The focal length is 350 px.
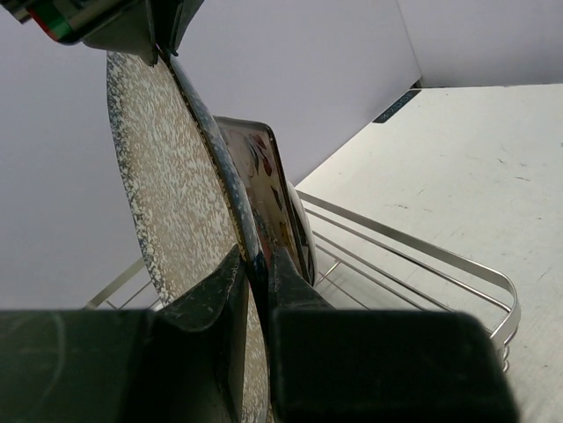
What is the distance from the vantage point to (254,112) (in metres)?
0.579

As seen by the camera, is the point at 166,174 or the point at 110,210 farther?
the point at 110,210

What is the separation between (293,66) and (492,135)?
1.060ft

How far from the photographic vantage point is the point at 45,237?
1.614ft

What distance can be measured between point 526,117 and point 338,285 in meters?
0.336

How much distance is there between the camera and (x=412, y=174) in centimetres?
49.2

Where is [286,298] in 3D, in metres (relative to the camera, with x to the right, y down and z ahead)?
(0.003, 0.021, 0.087)

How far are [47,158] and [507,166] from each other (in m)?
0.588

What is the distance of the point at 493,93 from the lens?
530mm

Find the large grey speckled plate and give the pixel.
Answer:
(167, 159)

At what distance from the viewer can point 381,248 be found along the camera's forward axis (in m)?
0.419

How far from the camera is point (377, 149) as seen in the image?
58.7cm

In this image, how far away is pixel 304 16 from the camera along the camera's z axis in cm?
56.6

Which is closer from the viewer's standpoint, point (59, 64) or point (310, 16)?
point (59, 64)

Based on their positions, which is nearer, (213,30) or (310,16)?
(213,30)

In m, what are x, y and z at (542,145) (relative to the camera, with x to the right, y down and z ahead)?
(0.314, -0.081, 0.401)

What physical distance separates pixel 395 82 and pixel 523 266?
487 mm

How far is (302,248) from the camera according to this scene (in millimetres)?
287

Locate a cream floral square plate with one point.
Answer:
[264,185]

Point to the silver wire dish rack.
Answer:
[493, 281]
